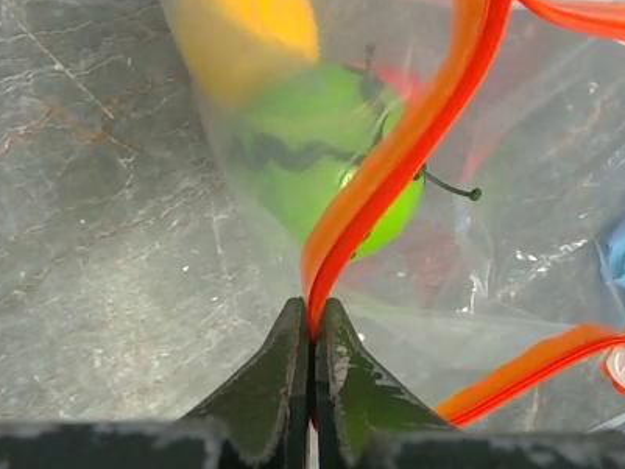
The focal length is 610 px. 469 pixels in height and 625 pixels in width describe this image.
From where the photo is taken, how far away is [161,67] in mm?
335

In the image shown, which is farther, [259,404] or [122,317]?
[122,317]

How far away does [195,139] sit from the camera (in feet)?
1.142

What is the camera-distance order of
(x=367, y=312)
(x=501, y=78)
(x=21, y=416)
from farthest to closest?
1. (x=501, y=78)
2. (x=367, y=312)
3. (x=21, y=416)

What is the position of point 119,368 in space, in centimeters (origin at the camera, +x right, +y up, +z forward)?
(-10.5, -7.3, 33.3)

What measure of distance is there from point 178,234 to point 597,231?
399mm

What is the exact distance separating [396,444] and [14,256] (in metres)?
0.310

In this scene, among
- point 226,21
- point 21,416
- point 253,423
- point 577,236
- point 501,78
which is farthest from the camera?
point 577,236

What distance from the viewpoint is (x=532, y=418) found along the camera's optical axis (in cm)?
52.4

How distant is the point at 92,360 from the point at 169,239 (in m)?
0.077

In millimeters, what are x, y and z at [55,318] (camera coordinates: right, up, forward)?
(-132, -43, 314)

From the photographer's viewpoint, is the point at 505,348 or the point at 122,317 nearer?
the point at 122,317

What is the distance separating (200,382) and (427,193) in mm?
210

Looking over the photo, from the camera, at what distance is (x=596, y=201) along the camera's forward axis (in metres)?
0.553

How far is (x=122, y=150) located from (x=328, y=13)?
6.45 inches

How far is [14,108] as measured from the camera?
29.8cm

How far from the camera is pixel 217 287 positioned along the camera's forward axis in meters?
0.361

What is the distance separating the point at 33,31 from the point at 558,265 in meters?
0.441

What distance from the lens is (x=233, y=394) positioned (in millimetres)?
89

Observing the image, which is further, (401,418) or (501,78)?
(501,78)

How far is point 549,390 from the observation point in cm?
53.4

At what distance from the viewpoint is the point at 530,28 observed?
1.631ft

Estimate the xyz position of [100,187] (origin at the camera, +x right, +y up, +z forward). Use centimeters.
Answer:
(-11.2, 2.5, 32.2)
